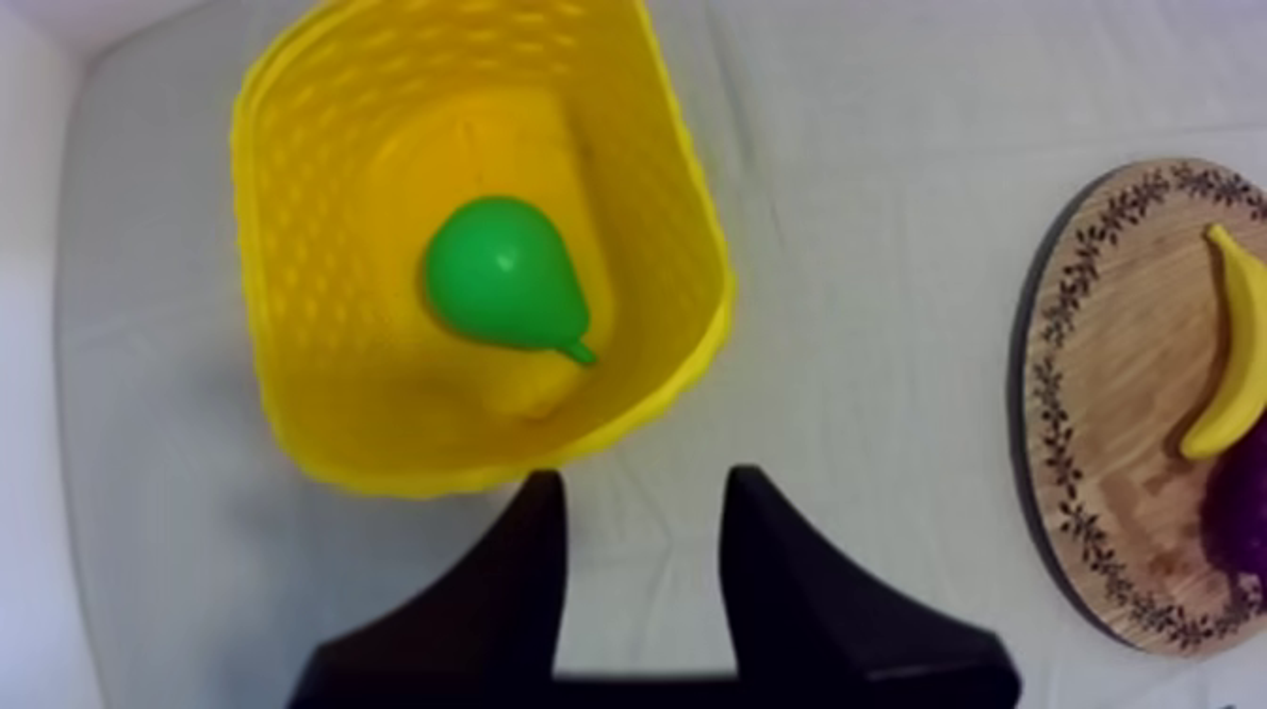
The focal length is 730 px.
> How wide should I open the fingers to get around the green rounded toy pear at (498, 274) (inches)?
3.0 in
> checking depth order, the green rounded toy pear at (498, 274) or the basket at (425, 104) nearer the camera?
the green rounded toy pear
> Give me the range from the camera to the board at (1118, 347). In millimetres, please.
366 mm
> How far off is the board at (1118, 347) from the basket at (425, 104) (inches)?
16.8 in
